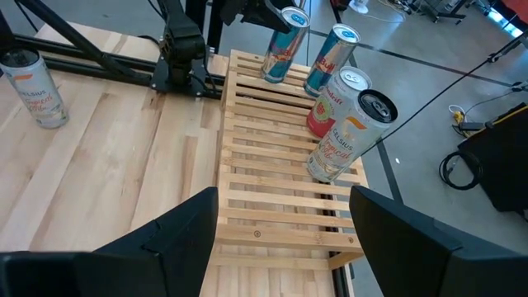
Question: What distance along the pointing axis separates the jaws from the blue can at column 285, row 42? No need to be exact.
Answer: Approx. 39cm.

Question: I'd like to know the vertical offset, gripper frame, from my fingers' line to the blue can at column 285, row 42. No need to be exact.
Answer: It's 7cm up.

